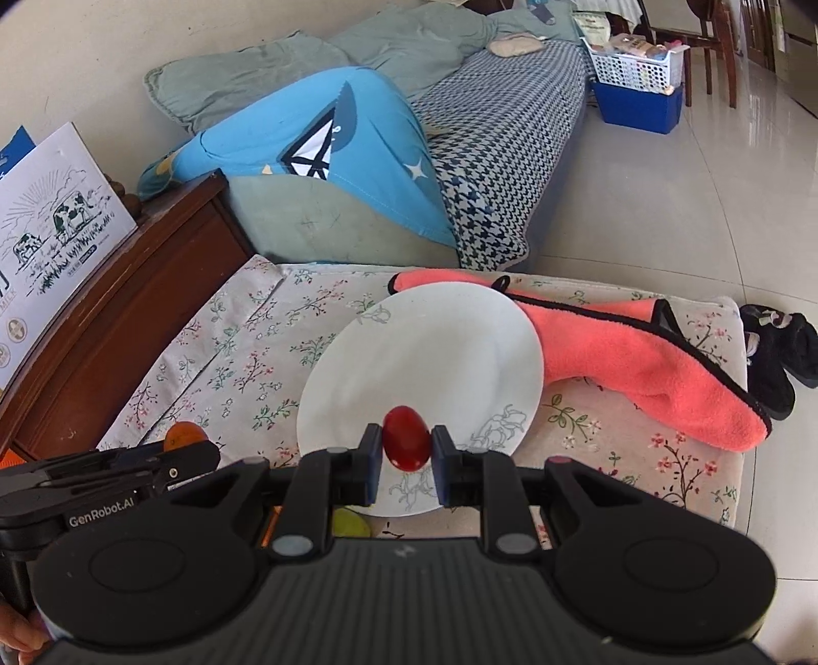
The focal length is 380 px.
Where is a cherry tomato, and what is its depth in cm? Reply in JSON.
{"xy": [405, 438], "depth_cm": 13.2}
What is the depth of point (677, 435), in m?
0.21
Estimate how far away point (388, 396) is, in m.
0.31
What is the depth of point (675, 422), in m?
0.20
